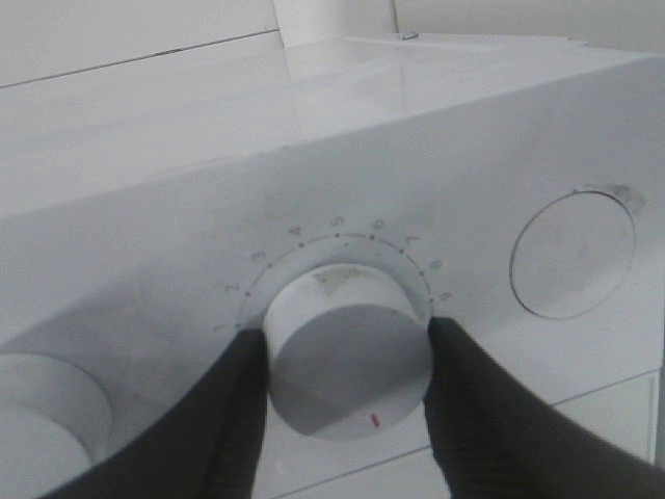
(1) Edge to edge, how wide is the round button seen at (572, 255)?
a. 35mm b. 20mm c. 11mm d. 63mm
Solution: a
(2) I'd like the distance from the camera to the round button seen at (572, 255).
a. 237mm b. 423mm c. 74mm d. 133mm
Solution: d
